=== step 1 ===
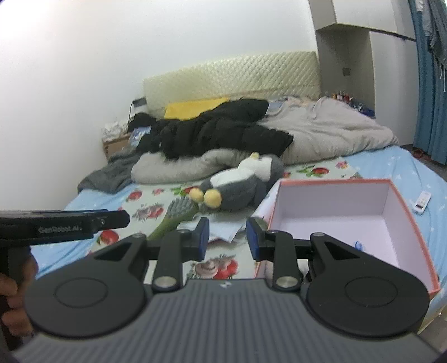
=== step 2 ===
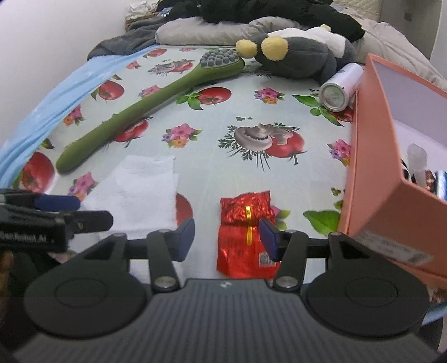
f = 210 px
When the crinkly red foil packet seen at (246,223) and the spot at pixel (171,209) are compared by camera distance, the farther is the spot at pixel (171,209).
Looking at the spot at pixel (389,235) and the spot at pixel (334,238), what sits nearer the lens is the spot at pixel (334,238).
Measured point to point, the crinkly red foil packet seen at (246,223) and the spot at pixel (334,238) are eleven centimetres apart.
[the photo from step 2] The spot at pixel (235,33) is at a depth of fifty-six centimetres.
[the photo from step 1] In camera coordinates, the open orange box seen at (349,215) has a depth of forty-nine centimetres.
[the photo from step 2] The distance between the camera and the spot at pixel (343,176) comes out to twenty-four centimetres.
